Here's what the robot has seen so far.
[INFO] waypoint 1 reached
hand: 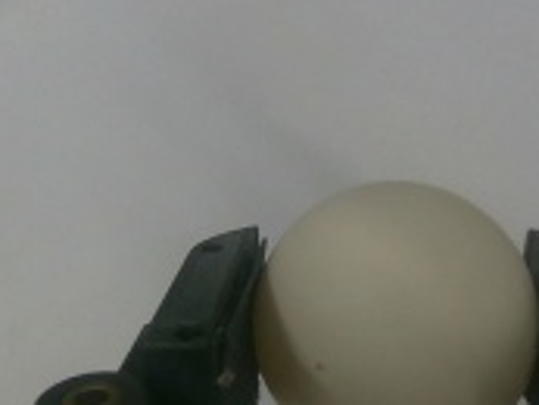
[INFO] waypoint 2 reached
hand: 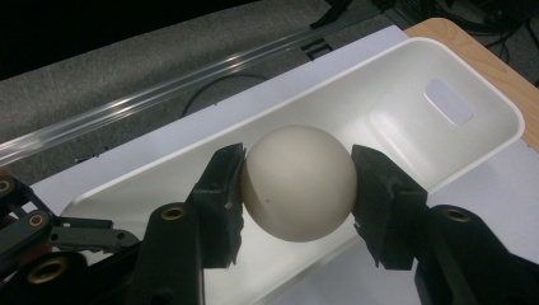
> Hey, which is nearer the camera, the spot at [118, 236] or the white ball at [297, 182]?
The white ball at [297, 182]
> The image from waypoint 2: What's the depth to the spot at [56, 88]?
About 1.137 m
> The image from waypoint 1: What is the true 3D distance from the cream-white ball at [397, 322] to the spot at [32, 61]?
About 0.261 m
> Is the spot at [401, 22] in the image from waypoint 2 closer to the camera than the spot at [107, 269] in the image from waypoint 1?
No
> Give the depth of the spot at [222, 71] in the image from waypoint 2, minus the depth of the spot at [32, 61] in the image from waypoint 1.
0.888 m
